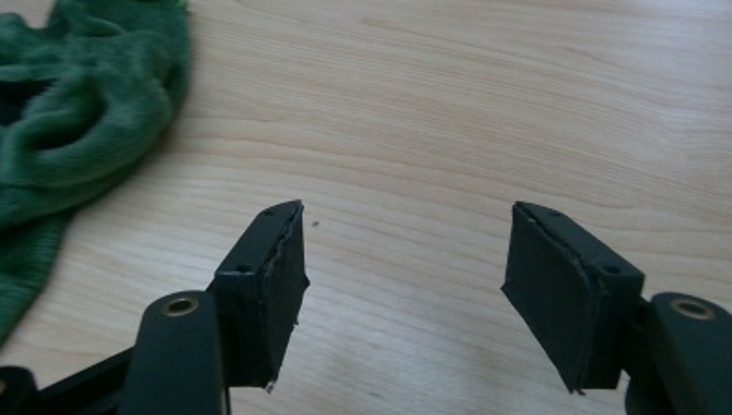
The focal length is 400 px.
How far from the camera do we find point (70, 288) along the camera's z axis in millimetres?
151

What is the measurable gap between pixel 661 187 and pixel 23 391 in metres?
0.19

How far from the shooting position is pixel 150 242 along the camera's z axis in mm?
160

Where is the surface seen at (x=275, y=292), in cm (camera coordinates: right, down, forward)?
(-1.7, 1.6, 7.6)

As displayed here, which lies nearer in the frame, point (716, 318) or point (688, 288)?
point (716, 318)

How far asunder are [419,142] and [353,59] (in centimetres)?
7.0

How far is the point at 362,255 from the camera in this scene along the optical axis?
14.7 centimetres

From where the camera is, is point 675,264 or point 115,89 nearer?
point 675,264

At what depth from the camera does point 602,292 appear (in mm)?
67

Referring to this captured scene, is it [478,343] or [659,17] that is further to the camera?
[659,17]

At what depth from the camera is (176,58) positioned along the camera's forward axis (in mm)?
206

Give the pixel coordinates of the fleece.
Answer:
(76, 104)

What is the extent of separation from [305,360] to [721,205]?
0.16m

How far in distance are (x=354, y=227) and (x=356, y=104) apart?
2.74 inches

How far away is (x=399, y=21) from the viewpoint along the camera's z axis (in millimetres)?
229

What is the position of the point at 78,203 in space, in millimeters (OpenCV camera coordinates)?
(-121, -2, 168)

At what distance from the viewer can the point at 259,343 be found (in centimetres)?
7.2

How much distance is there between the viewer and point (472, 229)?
0.15 metres
